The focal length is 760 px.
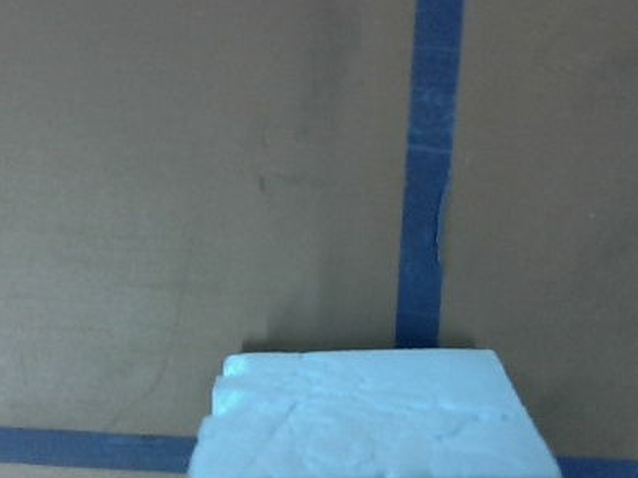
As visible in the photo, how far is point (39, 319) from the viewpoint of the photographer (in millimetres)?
178

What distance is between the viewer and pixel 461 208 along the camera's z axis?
0.169 m

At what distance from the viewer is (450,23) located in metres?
0.161

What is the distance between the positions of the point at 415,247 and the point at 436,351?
24mm

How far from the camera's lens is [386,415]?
5.27 inches

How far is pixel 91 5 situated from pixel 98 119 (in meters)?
0.024

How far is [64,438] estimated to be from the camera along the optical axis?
184mm

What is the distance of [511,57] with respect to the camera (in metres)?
0.162

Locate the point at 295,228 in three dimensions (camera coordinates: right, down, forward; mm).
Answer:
(-5, -2, 171)

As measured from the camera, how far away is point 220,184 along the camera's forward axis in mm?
170

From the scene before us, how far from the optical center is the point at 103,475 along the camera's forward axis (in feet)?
0.609

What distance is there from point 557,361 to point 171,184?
97mm

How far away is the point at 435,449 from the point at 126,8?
4.36 inches

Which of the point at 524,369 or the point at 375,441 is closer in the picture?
the point at 375,441

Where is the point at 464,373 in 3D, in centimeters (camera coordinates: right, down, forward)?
(2.9, 2.7, 14.9)

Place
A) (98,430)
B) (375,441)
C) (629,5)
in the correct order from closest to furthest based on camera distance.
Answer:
(375,441) < (629,5) < (98,430)

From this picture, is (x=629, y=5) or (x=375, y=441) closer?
(x=375, y=441)

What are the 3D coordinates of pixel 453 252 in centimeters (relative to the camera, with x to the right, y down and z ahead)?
(3.0, 0.3, 17.1)

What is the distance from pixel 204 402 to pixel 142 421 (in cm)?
1.6

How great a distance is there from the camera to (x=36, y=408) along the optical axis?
0.183 metres

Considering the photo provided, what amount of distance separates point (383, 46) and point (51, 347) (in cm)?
10.4

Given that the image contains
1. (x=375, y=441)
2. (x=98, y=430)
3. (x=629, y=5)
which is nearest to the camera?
(x=375, y=441)
